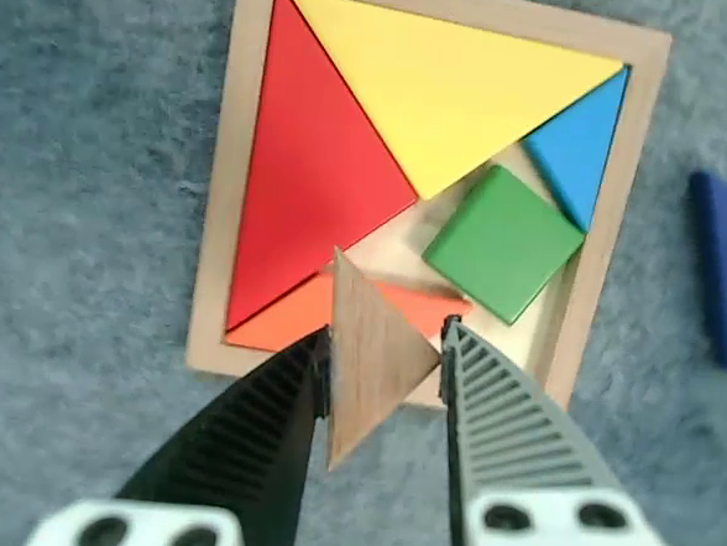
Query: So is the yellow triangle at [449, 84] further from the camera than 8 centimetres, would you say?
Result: yes
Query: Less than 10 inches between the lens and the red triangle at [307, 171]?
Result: yes
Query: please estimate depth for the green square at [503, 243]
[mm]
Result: 165 millimetres
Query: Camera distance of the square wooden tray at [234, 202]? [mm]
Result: 159 millimetres
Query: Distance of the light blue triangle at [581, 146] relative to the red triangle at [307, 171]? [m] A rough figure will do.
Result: 0.08 metres
